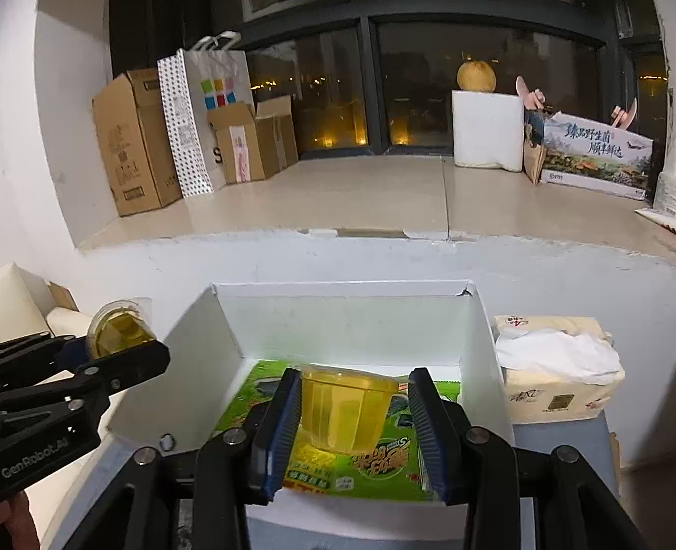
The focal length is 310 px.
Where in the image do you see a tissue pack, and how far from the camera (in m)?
(555, 382), 0.208 m

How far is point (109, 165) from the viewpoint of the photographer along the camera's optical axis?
2.223 feet

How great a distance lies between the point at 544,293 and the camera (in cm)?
34.4

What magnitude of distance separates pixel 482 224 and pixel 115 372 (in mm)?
402

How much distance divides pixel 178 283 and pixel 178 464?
21.38 inches

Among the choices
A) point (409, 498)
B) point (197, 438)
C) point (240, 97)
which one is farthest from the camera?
point (240, 97)

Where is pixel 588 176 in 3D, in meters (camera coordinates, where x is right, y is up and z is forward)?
(0.529, 0.225, 0.480)

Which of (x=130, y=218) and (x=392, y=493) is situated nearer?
(x=392, y=493)

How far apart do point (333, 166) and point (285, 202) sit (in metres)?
0.290

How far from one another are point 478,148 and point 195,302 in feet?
2.069

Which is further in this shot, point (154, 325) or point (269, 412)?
point (154, 325)

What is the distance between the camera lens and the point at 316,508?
0.137 metres

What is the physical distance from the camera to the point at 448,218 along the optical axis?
393mm

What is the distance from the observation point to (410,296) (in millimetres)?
294

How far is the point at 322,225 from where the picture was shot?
41.6cm

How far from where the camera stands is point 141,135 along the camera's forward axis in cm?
60.2

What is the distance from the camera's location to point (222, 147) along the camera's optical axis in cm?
71.8

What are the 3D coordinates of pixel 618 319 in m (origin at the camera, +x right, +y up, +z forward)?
(0.416, -0.057, 0.316)
